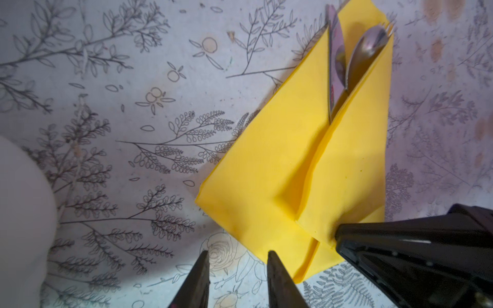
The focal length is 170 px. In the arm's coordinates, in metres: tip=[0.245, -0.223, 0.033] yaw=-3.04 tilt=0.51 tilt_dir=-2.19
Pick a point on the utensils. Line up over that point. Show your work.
Utensils: at (365, 51)
Spot straight below the gripper: (224, 237)
Error right in the image ~ 0.102 m
Error up in the image ~ 0.123 m
Image right, in the arm's axes = (cos(yaw), sin(yaw)) = (cos(-3.04), sin(-3.04)) = (-0.995, -0.101)
Image up, in the arm's axes = (-sin(yaw), cos(yaw)) = (0.101, -0.995)
Move = error right * image right + error up * image up = 0.102 * (-0.995, -0.101) + 0.123 * (0.101, -0.995) = (-0.089, -0.133) m
New position = tip + move = (0.245, -0.223) + (-0.089, -0.133) = (0.156, -0.356) m
Distance to move = sqrt((-0.089)**2 + (-0.133)**2) = 0.160 m
Lined up before moving (within 0.02 m)? 0.160 >= 0.02, so no
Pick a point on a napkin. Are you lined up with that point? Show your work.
Napkin: at (266, 173)
Spot straight below the gripper: (224, 237)
Error right in the image ~ 0.027 m
Error up in the image ~ 0.041 m
Image right, in the arm's axes = (cos(yaw), sin(yaw)) = (cos(-3.04), sin(-3.04)) = (-0.995, -0.101)
Image up, in the arm's axes = (-sin(yaw), cos(yaw)) = (0.101, -0.995)
Move = error right * image right + error up * image up = 0.027 * (-0.995, -0.101) + 0.041 * (0.101, -0.995) = (-0.023, -0.044) m
New position = tip + move = (0.245, -0.223) + (-0.023, -0.044) = (0.222, -0.267) m
Distance to move = sqrt((-0.023)**2 + (-0.044)**2) = 0.050 m
Lined up (within 0.02 m)? 0.050 >= 0.02, so no
